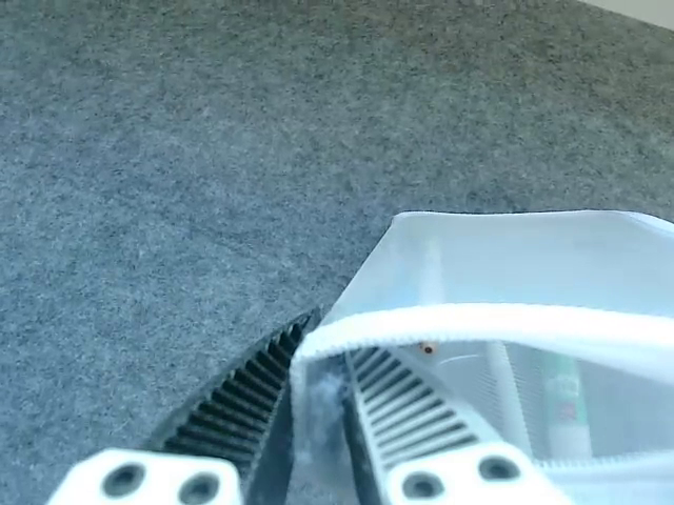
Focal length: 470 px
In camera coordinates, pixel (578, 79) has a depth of 36 centimeters.
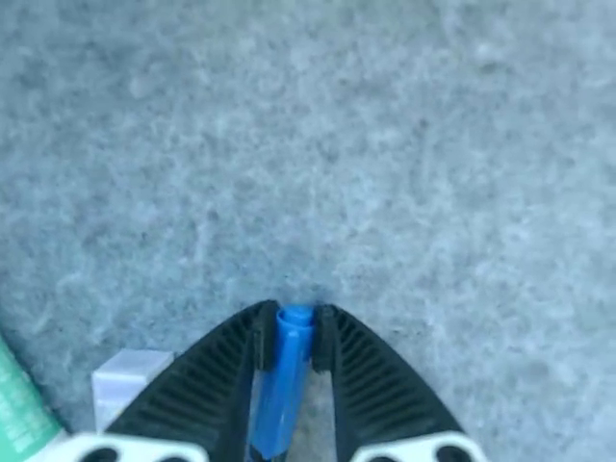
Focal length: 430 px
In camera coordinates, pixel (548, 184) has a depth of 10 centimeters.
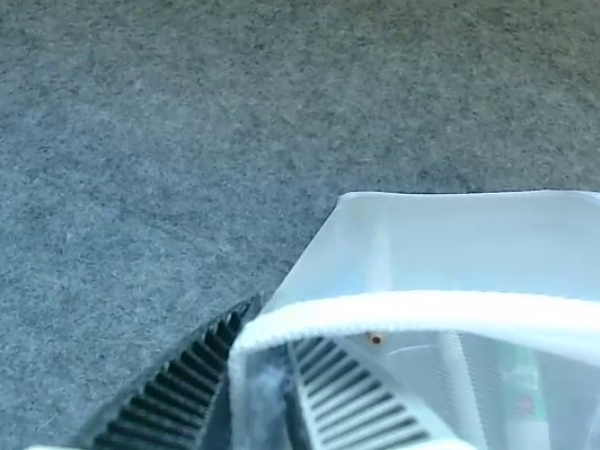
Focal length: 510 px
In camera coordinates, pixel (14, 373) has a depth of 25 centimeters.
